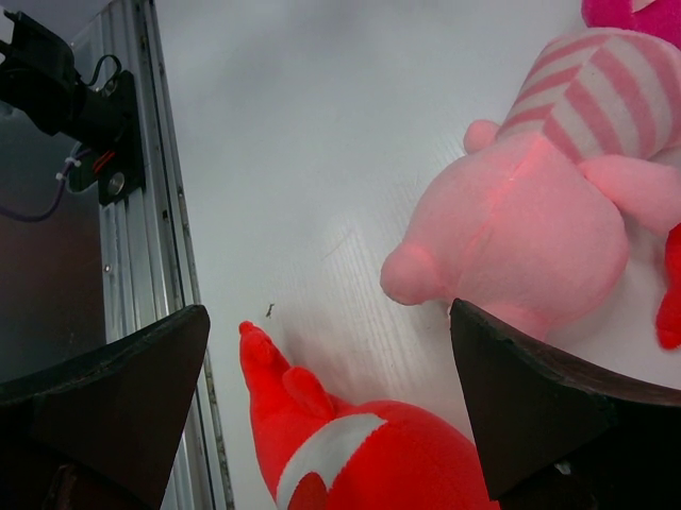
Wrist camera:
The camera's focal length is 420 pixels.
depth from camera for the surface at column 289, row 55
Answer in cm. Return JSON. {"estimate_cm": 43.3}
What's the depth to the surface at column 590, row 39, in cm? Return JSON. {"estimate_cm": 21.9}
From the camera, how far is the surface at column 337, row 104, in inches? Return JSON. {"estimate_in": 15.1}
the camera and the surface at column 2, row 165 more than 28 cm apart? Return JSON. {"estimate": true}
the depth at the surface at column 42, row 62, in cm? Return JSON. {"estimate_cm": 41.8}
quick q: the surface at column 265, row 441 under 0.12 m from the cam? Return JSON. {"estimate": false}
